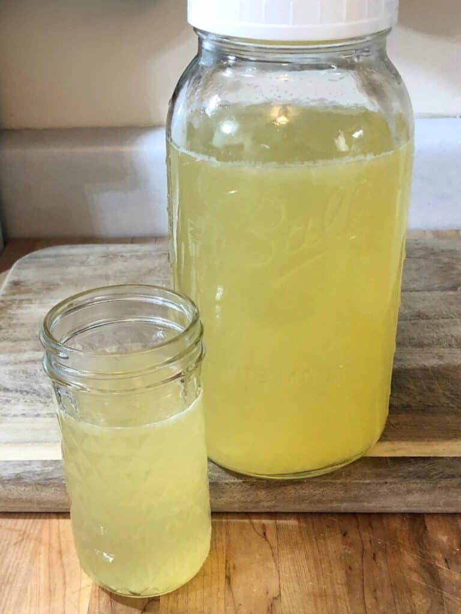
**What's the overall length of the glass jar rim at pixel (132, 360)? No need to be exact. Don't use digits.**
Seven centimetres

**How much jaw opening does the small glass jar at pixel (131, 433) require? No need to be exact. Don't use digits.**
Six centimetres

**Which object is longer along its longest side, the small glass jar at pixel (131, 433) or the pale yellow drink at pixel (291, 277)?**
The pale yellow drink

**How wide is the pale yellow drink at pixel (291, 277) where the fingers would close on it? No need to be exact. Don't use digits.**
Ten centimetres

